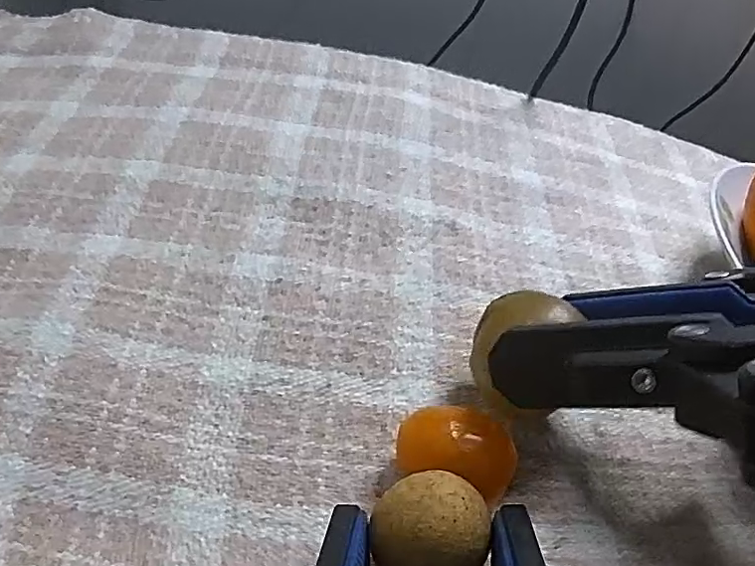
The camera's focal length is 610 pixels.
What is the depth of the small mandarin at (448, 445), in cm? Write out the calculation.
Actual size ≈ 2.9 cm
Opposite edges: (398, 429), (516, 468)
Apparent size = sqrt((516 - 398)^2 + (468 - 429)^2) = 124 px
Depth = focal length * actual size / apparent size = 610 * 2.9 / 124 = 14.3 cm
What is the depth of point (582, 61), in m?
0.42
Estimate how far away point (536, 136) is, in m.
0.27
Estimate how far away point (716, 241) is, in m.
0.26
